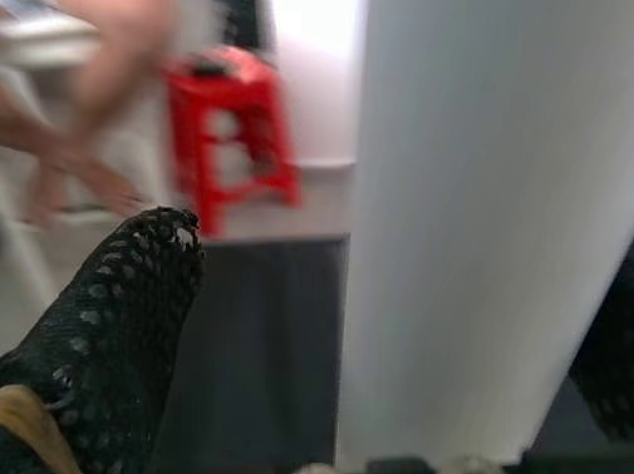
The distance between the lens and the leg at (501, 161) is 2 inches.
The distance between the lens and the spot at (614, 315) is 3 inches.
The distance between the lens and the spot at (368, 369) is 3 inches.
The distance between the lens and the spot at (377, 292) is 3 inches.
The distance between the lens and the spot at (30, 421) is 2 inches.
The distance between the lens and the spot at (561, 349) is 3 inches.
